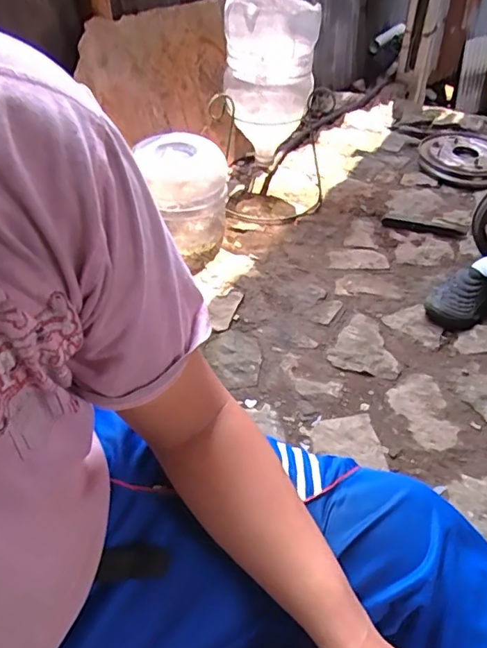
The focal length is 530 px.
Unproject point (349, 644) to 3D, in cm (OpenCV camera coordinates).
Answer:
(8.9, 27.1, 43.6)

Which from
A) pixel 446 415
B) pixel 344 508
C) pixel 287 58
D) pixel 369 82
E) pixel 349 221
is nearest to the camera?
pixel 344 508

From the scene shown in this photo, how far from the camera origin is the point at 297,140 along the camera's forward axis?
198.9 centimetres

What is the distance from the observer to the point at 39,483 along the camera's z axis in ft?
1.147

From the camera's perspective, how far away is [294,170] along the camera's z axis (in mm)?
1790

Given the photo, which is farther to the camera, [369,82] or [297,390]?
[369,82]

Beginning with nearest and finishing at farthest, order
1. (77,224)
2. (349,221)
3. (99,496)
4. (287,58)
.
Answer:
(77,224) < (99,496) < (287,58) < (349,221)

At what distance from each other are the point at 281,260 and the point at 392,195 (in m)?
0.510

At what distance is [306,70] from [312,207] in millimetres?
409

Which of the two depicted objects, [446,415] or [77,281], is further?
[446,415]

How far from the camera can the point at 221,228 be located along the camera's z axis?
1509 millimetres

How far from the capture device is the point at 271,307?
1.314 metres

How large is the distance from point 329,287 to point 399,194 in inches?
20.77

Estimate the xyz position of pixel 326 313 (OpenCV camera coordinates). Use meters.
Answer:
(0.203, -0.024, 1.295)

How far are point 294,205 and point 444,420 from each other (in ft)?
2.810

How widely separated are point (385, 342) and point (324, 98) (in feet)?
4.096

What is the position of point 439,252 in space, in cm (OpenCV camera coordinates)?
(56.1, -20.5, 151.2)

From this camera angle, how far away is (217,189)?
4.734 feet

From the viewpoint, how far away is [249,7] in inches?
48.29

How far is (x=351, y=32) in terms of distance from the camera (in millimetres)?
2294

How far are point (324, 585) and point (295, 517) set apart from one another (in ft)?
0.202

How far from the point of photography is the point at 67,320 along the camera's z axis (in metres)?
0.296

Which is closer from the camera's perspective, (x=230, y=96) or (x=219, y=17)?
(x=230, y=96)
